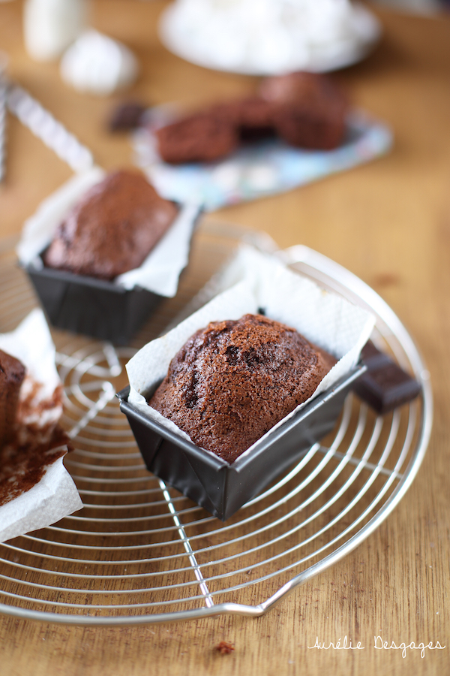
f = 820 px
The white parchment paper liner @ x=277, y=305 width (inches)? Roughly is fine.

Around 3 inches.

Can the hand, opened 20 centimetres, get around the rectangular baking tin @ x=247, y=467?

Yep.

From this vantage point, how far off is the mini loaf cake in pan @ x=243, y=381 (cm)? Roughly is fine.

Around 30 centimetres.

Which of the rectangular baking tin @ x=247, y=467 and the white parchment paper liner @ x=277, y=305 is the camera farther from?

The white parchment paper liner.

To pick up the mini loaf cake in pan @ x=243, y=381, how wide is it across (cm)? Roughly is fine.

Around 7 centimetres.

